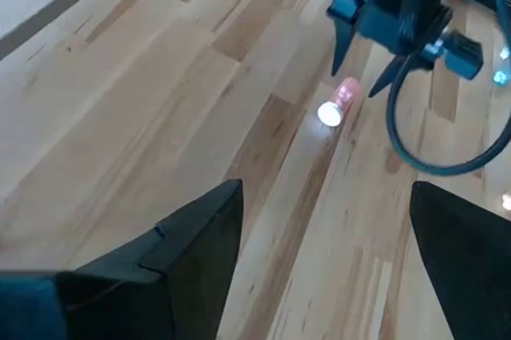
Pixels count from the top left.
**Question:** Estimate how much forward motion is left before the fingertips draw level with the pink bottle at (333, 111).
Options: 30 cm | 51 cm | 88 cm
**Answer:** 30 cm

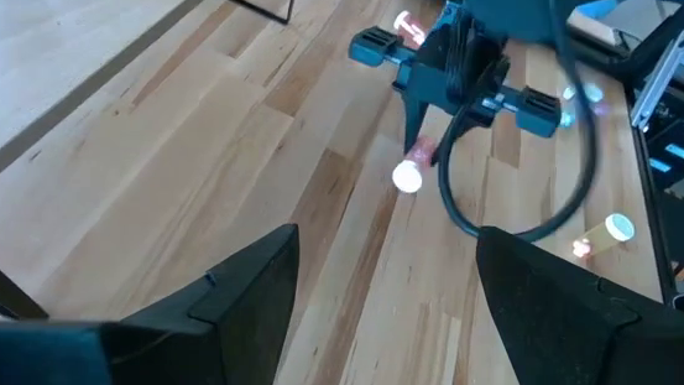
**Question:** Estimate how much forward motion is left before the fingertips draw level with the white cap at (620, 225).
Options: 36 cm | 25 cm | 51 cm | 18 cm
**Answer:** 25 cm

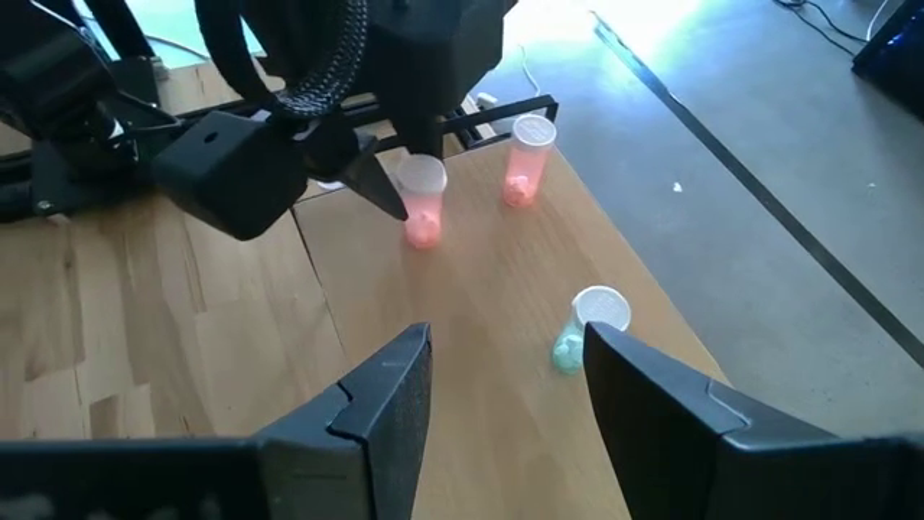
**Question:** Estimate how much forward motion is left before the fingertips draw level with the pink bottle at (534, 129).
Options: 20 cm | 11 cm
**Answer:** 20 cm

